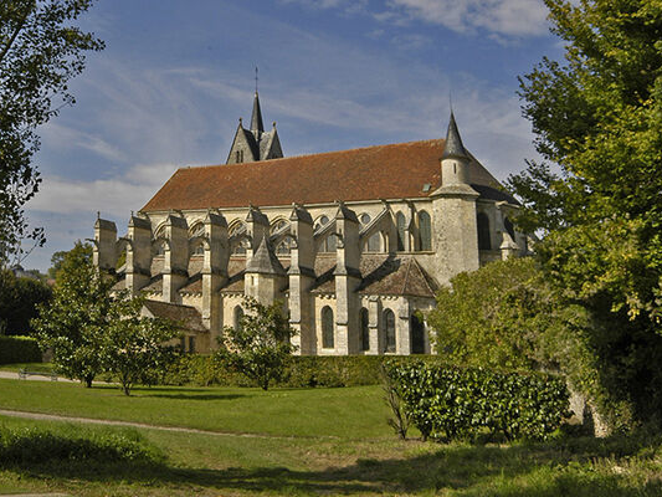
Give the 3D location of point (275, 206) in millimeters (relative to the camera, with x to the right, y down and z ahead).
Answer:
(-3801, -2826, 49642)

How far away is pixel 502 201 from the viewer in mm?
42989

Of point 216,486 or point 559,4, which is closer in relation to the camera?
point 216,486

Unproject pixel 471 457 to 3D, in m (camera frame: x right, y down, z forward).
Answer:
(2.68, 4.00, 13.95)

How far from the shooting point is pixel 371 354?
36.2 m

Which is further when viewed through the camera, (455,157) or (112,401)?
(455,157)

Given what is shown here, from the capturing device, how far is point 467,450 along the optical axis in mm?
14871

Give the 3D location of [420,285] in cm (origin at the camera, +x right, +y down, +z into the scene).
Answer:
(491, 201, 4004)

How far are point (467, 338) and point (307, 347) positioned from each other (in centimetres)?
1841

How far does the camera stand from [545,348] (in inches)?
756

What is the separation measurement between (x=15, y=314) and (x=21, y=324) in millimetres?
1423

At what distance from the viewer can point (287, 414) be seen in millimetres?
22662

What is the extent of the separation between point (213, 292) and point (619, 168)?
3441 cm

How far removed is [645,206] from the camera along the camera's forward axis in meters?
12.6

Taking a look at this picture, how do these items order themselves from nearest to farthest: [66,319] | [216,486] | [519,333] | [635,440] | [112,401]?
[216,486]
[635,440]
[519,333]
[112,401]
[66,319]

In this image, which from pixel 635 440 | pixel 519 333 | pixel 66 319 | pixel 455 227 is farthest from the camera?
pixel 455 227

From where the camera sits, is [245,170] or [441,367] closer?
[441,367]

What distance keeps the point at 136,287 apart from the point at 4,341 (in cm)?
850

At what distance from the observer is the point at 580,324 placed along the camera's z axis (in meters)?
14.6

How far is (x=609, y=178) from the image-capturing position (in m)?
12.6

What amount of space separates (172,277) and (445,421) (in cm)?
3210

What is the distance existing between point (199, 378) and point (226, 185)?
73.5 ft

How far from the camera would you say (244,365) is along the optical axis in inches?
1222
